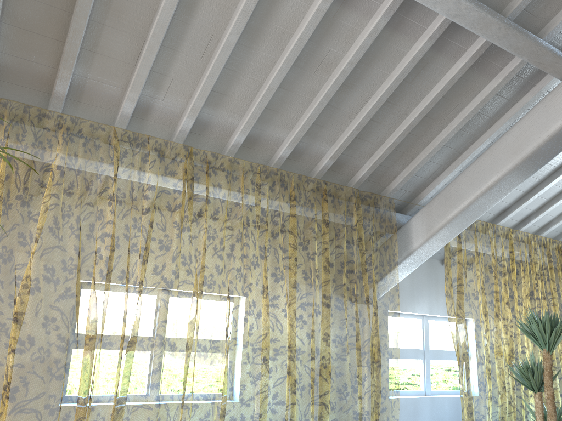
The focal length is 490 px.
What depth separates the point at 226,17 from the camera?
3011mm

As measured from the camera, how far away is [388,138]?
416cm

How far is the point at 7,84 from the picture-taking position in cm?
307

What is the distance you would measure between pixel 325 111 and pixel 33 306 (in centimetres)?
673

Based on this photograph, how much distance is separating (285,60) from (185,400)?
6405 mm

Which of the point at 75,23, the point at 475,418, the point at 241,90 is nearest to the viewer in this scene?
the point at 75,23

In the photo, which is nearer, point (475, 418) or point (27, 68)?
point (27, 68)

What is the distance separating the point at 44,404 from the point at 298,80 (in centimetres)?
684

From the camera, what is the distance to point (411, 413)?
5.35 meters

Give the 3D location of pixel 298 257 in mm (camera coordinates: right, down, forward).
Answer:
(339, 919, 9536)

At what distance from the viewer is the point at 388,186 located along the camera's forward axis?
469 cm

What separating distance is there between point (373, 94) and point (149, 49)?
1.69 meters

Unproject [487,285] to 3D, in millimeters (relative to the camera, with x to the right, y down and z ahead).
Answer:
(4746, 1721, 11179)

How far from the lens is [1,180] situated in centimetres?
1314

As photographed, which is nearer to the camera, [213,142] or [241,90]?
[241,90]

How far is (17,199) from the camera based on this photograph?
8.71 metres

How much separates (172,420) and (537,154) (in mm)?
6751

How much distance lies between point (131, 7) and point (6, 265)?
23.5ft

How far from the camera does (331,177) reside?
4424 millimetres

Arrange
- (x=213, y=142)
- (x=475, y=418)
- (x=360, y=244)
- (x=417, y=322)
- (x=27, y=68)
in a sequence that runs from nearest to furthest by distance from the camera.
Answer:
(x=27, y=68) < (x=213, y=142) < (x=417, y=322) < (x=475, y=418) < (x=360, y=244)

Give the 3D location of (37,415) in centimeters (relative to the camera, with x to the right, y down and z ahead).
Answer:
(-378, 318, 754)

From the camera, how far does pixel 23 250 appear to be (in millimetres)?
8587

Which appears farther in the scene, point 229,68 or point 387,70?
point 387,70
